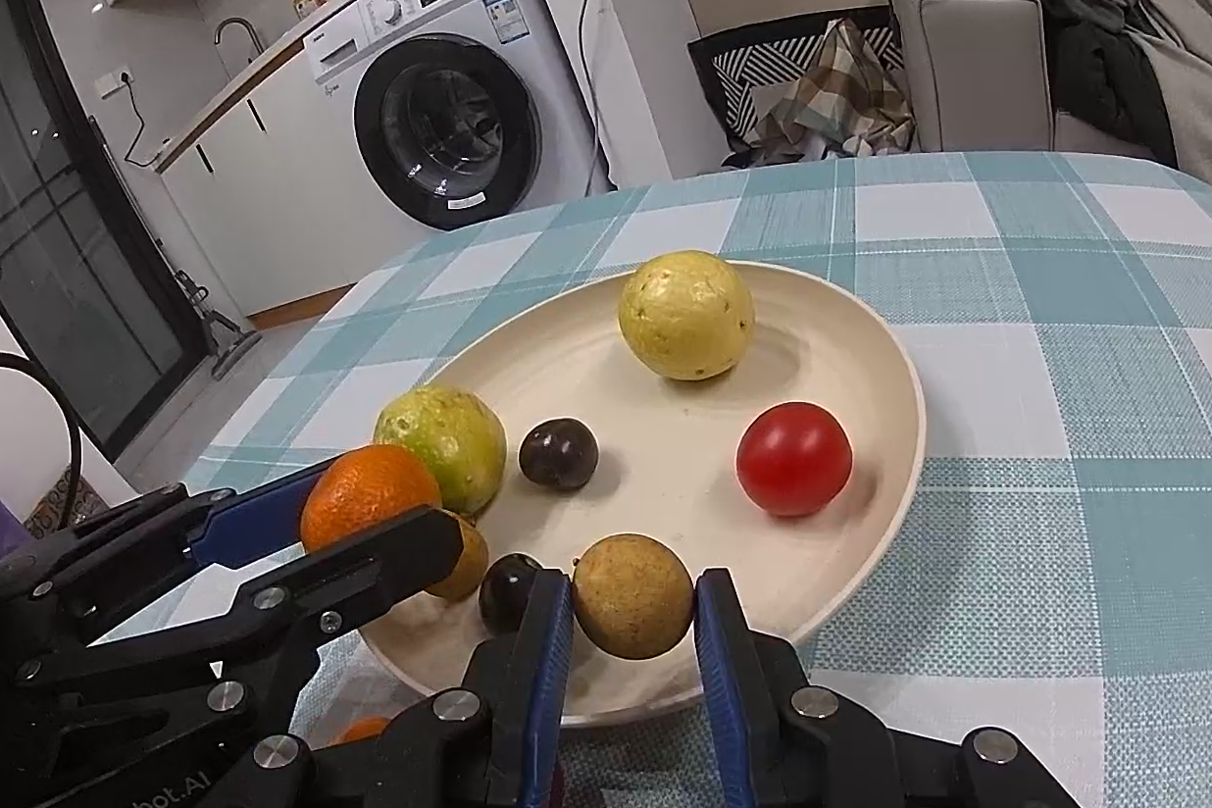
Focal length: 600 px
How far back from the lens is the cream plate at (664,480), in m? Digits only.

0.197

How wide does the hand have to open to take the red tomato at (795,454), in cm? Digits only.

3.1

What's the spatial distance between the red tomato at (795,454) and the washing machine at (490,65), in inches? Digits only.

45.3

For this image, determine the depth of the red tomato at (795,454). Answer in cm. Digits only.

15.2

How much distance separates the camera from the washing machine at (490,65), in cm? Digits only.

97.6

